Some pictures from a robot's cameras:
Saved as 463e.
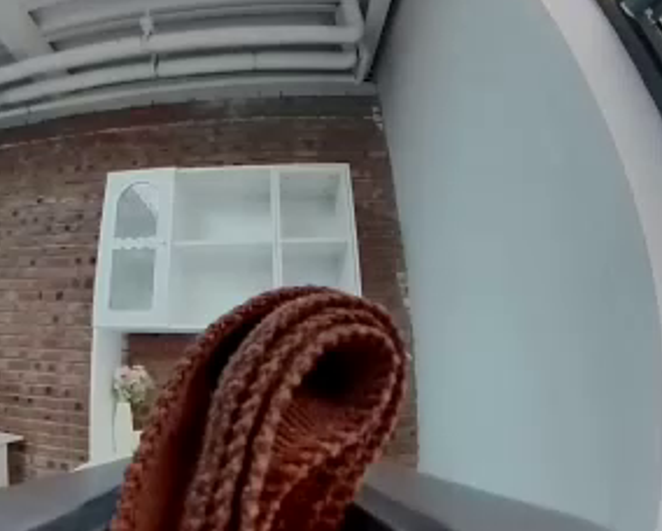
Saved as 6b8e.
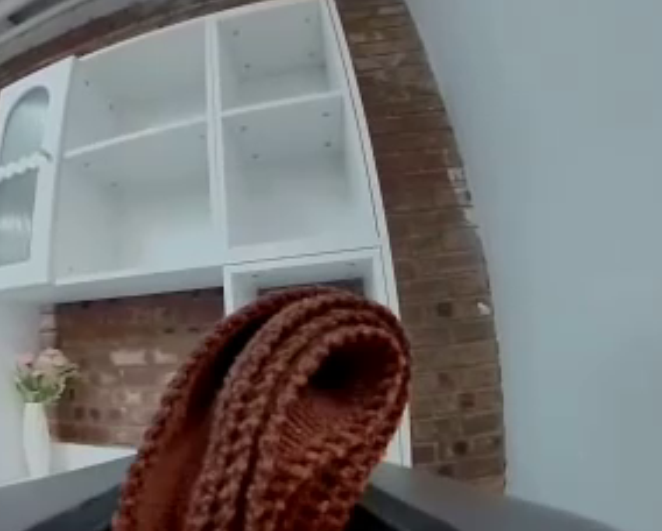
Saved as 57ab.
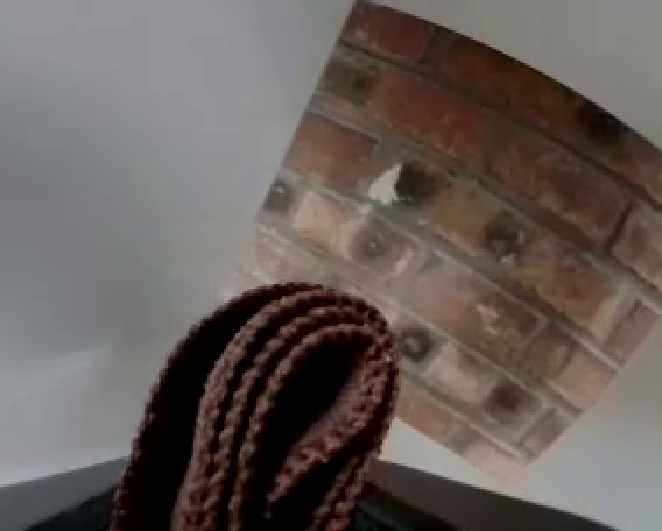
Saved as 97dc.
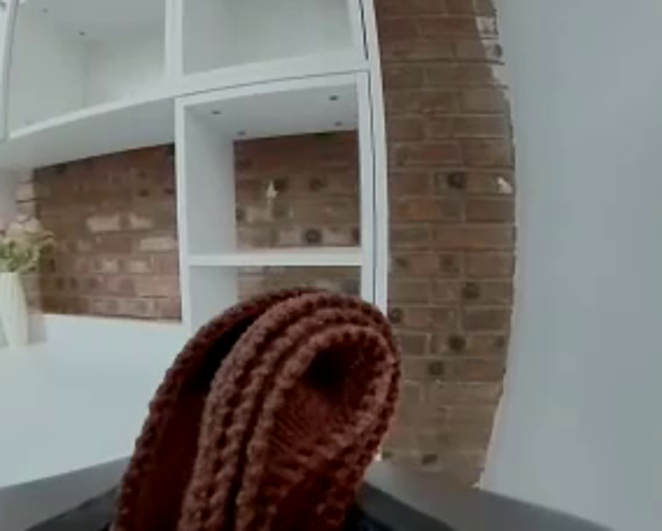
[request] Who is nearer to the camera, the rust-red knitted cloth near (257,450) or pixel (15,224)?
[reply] the rust-red knitted cloth near (257,450)
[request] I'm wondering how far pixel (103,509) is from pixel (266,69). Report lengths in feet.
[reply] 1.7 feet
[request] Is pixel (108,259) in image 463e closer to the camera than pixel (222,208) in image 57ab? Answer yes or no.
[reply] no
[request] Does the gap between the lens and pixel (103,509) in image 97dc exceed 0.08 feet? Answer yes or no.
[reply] yes
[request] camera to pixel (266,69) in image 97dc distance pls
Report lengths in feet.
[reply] 1.5 feet
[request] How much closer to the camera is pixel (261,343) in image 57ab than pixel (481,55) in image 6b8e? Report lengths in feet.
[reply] 2.3 feet
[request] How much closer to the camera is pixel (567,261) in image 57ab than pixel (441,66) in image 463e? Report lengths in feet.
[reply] 3.3 feet
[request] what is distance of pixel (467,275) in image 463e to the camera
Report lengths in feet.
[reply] 4.0 feet
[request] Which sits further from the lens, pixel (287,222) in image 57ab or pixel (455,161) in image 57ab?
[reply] pixel (287,222) in image 57ab
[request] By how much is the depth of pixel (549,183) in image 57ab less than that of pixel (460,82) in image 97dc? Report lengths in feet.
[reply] 1.6 feet
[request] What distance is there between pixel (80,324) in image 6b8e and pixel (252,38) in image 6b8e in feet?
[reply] 3.3 feet
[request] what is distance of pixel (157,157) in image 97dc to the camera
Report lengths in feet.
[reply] 2.6 feet
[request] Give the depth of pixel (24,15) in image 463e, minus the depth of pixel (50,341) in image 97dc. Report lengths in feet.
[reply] 1.4 feet
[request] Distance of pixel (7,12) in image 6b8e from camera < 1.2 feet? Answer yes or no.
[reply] no
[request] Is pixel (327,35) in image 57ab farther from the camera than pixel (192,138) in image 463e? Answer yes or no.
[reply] no
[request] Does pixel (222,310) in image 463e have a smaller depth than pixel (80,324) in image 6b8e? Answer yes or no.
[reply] no
